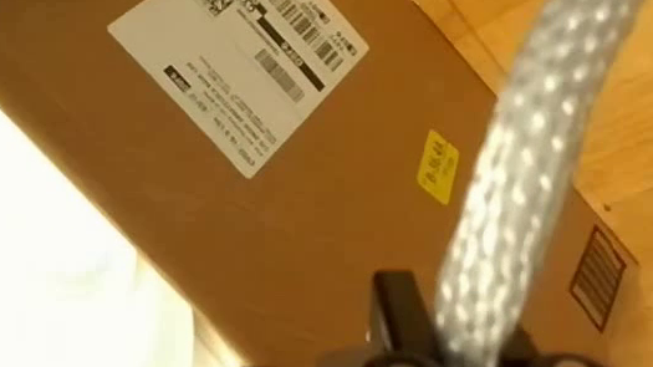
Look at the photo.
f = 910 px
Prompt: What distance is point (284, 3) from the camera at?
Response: 53.5 centimetres.

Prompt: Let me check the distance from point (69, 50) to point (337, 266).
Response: 17.0 centimetres.

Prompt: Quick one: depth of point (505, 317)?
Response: 14.3 centimetres.

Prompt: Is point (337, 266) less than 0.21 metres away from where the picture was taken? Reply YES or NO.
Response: NO.

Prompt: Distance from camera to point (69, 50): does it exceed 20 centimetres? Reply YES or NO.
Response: YES.

